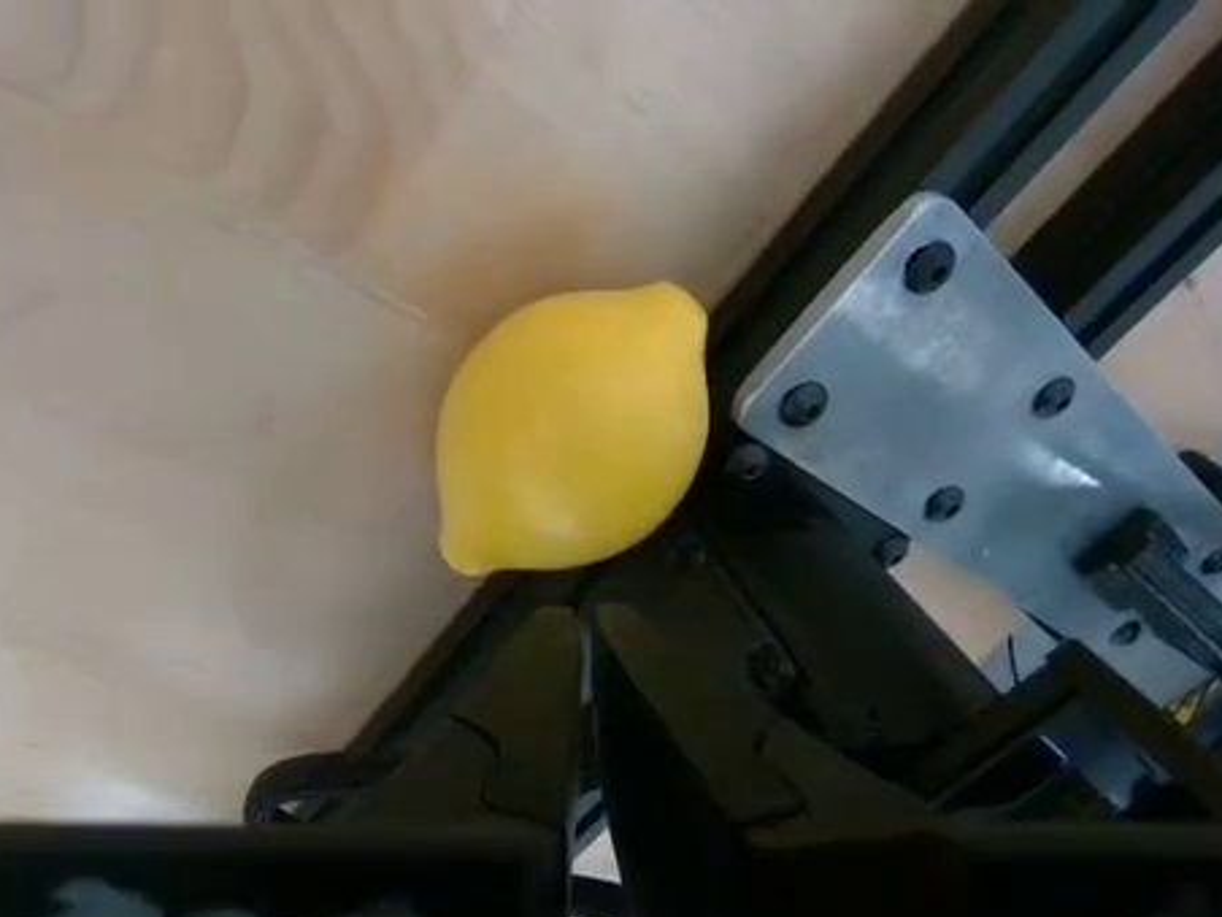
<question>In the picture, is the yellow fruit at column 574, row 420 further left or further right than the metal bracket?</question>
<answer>left</answer>
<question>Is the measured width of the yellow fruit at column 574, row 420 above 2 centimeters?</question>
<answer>yes</answer>
